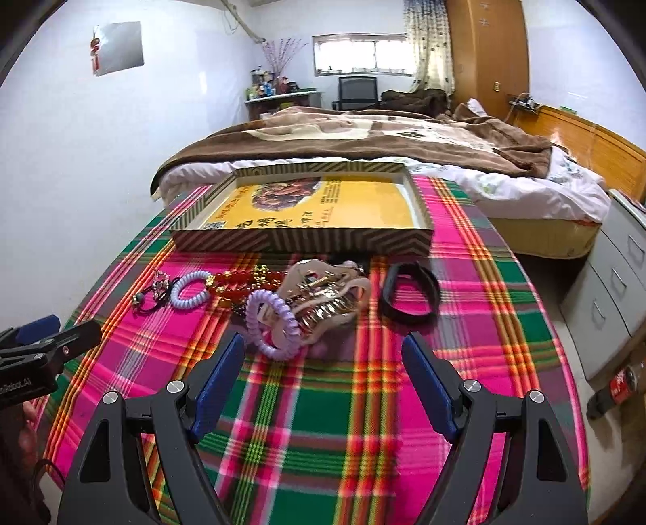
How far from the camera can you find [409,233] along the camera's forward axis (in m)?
0.238

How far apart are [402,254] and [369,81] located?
9.033ft

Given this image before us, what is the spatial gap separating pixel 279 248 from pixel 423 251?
0.521ft

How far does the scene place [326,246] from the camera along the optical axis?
0.865 ft

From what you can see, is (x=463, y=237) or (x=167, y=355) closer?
(x=167, y=355)

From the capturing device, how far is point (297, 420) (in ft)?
0.464

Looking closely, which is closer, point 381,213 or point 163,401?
point 163,401

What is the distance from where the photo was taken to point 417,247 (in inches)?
9.81

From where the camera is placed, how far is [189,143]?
153.6 cm

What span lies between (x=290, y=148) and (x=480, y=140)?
3.696 ft

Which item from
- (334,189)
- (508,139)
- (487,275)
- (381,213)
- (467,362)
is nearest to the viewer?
(467,362)

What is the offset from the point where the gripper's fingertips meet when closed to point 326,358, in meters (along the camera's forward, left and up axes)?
(0.047, -0.003, -0.028)

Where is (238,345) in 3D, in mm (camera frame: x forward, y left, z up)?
(101, 36, -33)

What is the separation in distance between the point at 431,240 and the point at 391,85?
2.813 meters

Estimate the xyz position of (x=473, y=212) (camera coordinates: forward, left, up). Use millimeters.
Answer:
(324, -235, 91)

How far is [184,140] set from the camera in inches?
58.26

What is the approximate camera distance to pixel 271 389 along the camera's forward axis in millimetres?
160

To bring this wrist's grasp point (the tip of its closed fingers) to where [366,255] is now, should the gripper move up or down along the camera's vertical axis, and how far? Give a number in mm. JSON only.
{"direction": "up", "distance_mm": 53}

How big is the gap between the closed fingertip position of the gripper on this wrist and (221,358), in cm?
5.8

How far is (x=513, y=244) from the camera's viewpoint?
2.100 ft

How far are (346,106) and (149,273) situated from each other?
274.6 cm

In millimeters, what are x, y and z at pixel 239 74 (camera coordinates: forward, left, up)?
(1887, 852, 2063)

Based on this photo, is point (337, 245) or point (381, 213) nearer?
point (337, 245)

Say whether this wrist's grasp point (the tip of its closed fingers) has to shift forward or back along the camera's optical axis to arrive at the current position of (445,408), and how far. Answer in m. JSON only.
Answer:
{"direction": "back", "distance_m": 0.064}

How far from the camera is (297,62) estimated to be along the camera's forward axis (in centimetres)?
208.8

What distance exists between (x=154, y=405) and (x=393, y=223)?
0.306 metres

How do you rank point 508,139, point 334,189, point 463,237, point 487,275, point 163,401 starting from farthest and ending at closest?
point 508,139, point 334,189, point 463,237, point 487,275, point 163,401
